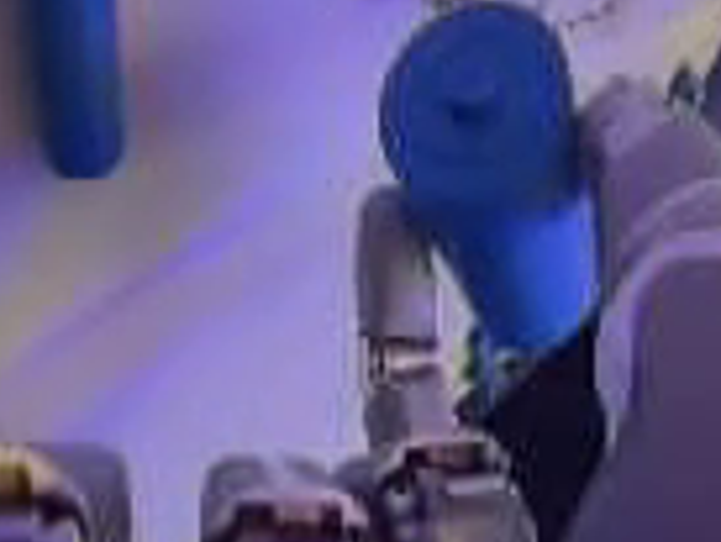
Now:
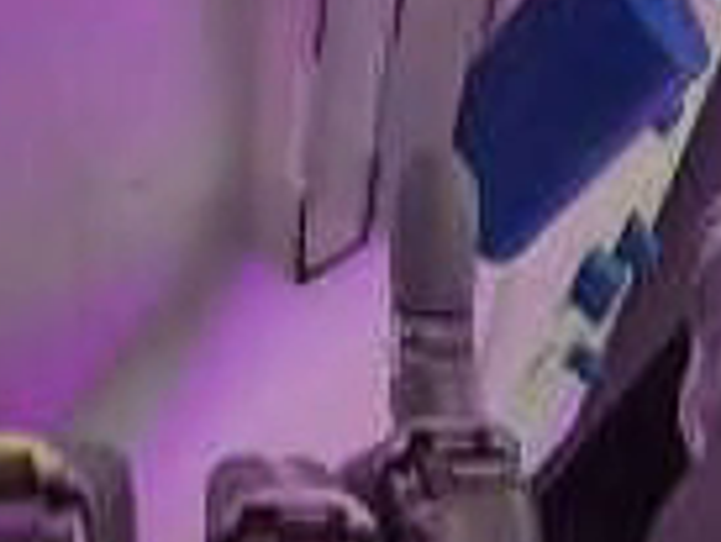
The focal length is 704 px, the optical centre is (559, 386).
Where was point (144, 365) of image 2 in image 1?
[294, 52]
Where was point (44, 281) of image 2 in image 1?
out of view
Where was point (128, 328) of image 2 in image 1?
[291, 13]
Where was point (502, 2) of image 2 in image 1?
out of view
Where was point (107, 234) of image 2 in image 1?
out of view
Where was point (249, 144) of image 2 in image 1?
out of view
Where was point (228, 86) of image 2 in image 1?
out of view
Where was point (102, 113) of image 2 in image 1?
out of view
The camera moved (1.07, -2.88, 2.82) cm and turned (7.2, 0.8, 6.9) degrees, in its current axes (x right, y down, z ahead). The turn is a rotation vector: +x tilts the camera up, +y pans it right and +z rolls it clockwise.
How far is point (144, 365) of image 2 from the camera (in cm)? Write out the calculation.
In image 1: (294, 52)
Lens distortion: too large to triangulate
Depth ~ 11.3 cm
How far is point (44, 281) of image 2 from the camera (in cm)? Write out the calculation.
In image 1: out of view, so can't triangulate
Depth ~ 8.6 cm
